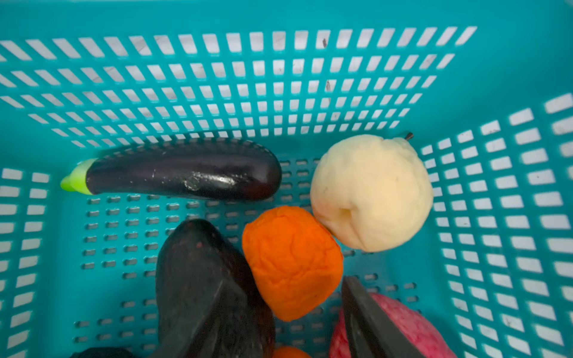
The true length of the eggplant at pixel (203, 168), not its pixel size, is 14.1cm.
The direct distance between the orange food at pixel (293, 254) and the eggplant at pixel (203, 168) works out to 7.5cm.
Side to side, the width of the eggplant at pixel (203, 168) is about 3.3cm.
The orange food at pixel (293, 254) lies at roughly 10.4cm from the camera.
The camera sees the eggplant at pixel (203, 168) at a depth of 13.0cm.
